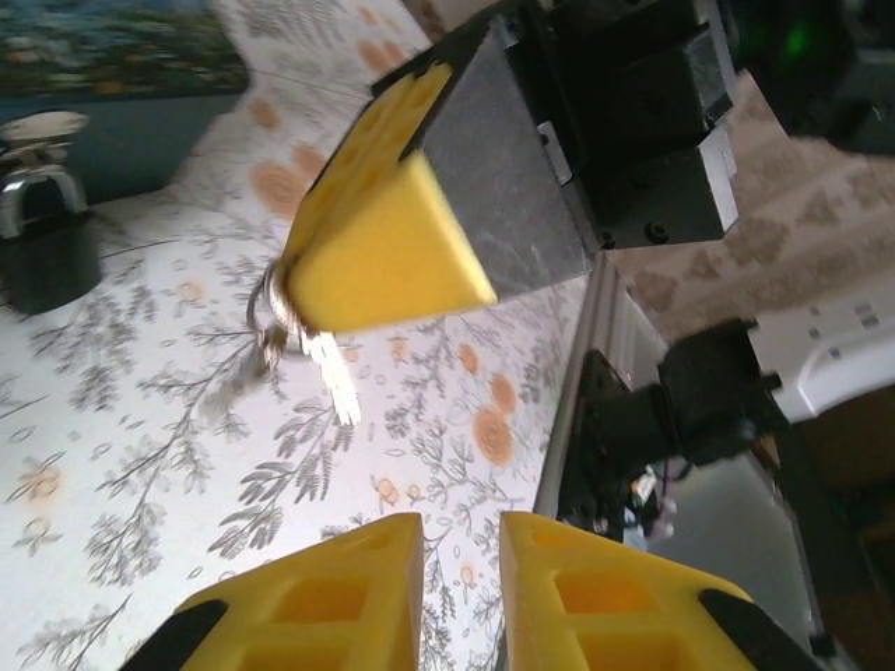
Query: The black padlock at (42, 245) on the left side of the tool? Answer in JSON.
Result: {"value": true}
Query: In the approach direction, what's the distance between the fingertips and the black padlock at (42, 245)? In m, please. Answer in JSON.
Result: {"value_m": 0.102}
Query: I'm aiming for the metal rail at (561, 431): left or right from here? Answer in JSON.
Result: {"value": "right"}
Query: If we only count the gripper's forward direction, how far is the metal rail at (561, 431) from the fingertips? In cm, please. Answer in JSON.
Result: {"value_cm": 28.8}
